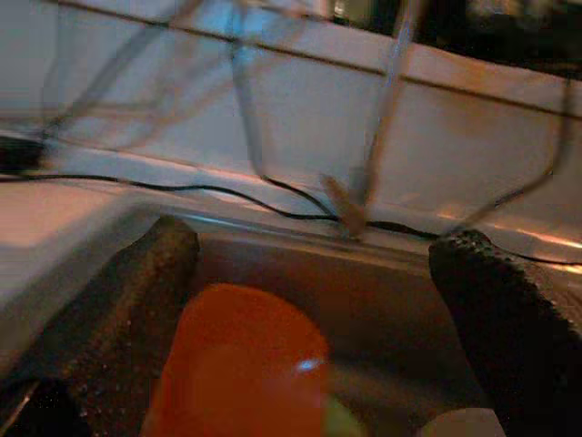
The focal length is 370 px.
> From where this photo was taken, how far away is the surface at 378,163, in m? Reply in plain English.
I'd estimate 0.470m.
> From where this photo was taken, how far away is the surface at 121,138, in m? Reply in plain English.
I'd estimate 0.464m.
> From where this photo was taken, how far away is the orange plate at 240,365, in m? Reply in plain English.
I'd estimate 0.383m.
> From where this photo was taken, how far away is the surface at 90,109, in m? Reply in plain English.
I'd estimate 0.442m.
> From where this photo was taken, how far away is the surface at 164,359, in m? Reply in plain English.
I'd estimate 0.075m.
> From where this photo was taken, how far away is the surface at 274,216, in m? Reply in plain English.
I'd estimate 0.465m.
> Report the depth value at the surface at 147,19. I need it in m. Reply in plain English.
Close to 0.398m.
> How much distance separates the camera from the surface at 261,219, in m? Reply in plain English.
I'd say 0.448m.
